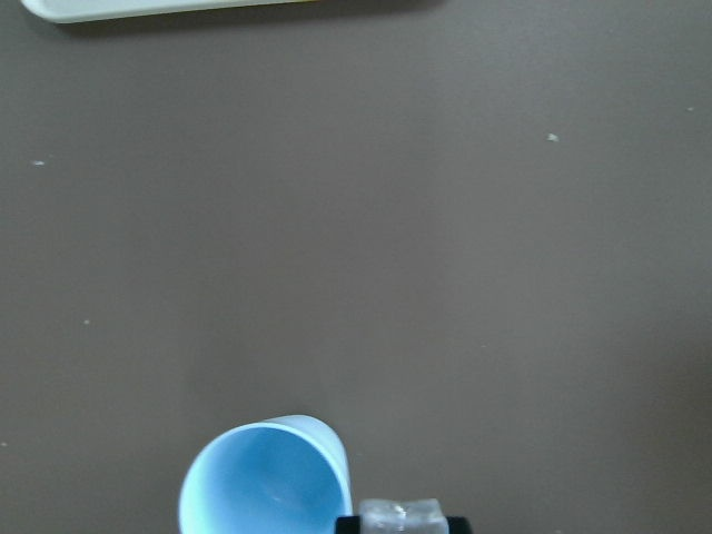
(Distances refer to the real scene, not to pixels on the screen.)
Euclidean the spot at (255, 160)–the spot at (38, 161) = 0.149 m
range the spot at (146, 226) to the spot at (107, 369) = 0.094 m
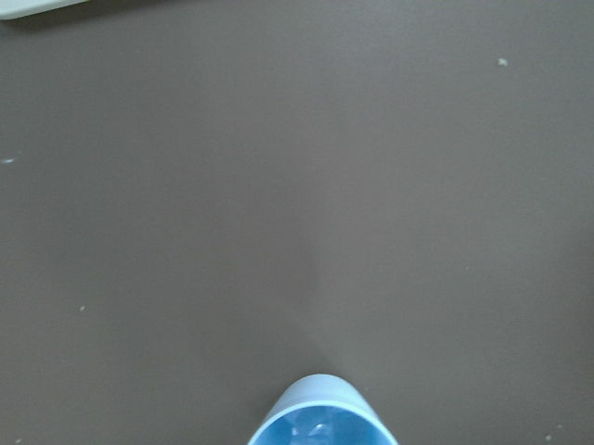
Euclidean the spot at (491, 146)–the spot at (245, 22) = 0.181 m
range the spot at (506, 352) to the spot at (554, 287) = 0.051 m
